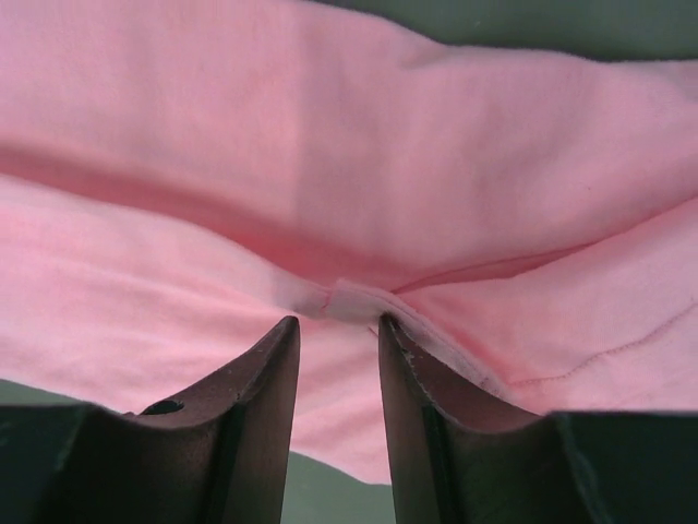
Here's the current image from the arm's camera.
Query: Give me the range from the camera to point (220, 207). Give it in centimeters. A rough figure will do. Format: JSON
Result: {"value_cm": 16}
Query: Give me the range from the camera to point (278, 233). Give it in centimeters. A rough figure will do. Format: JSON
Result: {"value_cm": 17}
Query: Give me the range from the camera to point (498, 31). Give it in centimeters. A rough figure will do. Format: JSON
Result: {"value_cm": 14}
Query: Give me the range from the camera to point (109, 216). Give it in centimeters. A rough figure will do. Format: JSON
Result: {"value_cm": 16}
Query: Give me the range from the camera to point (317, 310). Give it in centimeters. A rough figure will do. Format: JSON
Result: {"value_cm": 17}
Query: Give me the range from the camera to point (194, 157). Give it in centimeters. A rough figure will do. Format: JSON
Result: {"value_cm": 16}
